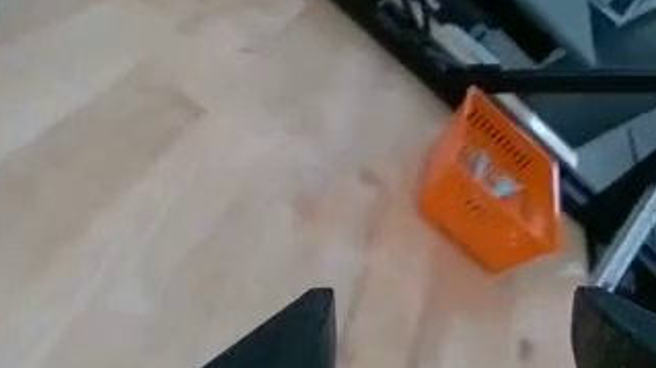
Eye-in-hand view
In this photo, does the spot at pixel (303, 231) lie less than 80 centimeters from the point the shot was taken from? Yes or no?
Yes.
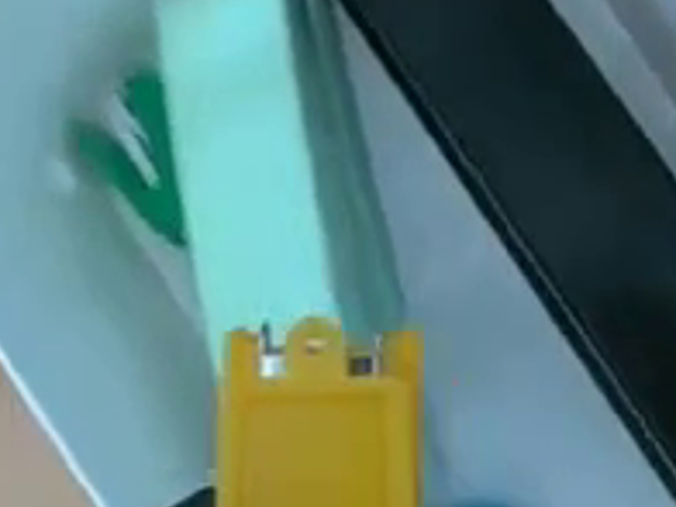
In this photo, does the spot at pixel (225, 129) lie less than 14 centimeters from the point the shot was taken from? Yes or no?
No.
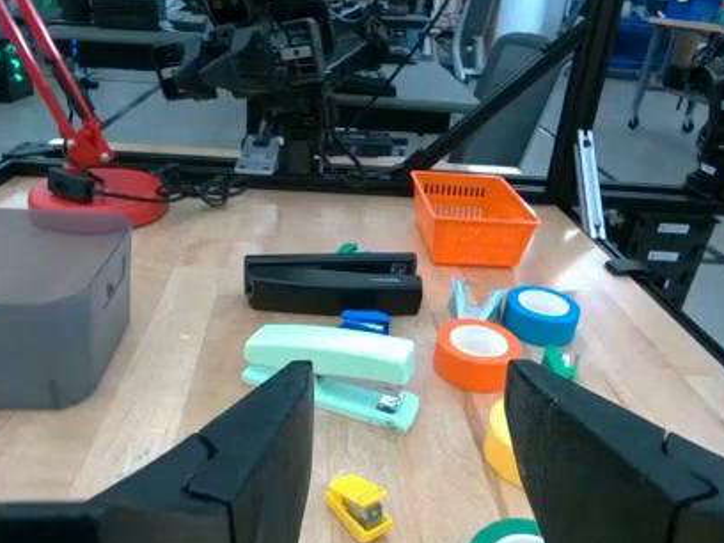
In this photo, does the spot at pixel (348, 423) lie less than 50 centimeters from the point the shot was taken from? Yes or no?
Yes.
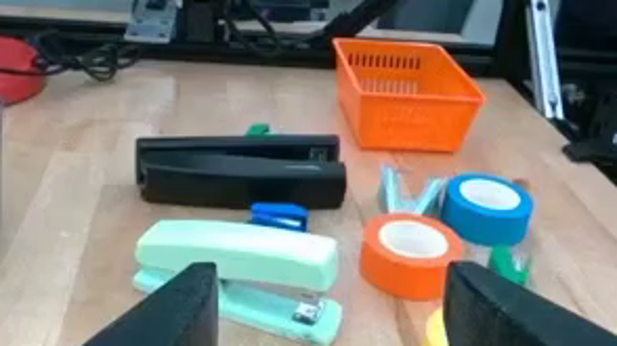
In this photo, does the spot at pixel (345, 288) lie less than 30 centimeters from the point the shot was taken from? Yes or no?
No.
